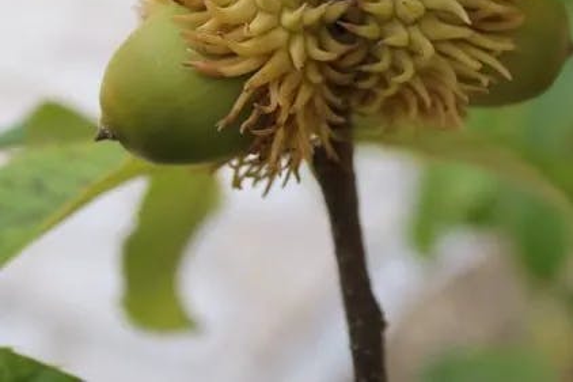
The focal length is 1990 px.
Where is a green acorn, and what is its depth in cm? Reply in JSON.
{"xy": [167, 98], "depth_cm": 24.3}
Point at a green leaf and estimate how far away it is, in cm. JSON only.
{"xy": [164, 245], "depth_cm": 33.8}
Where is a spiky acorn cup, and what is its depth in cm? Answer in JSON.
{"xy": [262, 29], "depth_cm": 24.9}
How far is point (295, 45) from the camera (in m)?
0.250
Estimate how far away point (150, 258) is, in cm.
34.0
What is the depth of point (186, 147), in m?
0.245
